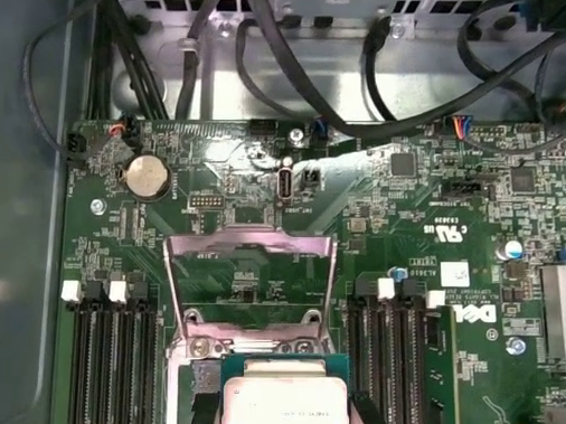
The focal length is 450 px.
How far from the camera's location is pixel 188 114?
235 millimetres

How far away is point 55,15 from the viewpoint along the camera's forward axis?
0.663 ft

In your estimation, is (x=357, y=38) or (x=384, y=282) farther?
(x=357, y=38)

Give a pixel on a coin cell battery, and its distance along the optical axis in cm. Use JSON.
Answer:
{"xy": [148, 177], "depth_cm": 20.6}

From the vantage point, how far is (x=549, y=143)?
217 millimetres

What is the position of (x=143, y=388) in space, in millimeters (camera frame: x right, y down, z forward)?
(-62, 79, 191)

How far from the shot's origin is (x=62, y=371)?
0.625 ft

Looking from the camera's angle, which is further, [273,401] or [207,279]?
[207,279]

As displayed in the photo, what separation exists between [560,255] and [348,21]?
0.516ft

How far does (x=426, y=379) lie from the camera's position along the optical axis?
192mm

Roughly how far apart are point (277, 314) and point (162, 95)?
13.1 cm

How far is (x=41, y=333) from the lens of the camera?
0.19 meters

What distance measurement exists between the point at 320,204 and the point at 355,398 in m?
0.10

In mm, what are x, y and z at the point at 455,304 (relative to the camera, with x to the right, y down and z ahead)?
(80, 43, 208)

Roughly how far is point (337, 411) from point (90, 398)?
11.4cm

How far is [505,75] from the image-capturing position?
21.0cm

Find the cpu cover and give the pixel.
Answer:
(248, 246)

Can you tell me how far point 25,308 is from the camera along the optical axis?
0.574 ft

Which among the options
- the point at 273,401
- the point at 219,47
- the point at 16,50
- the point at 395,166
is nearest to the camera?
the point at 273,401
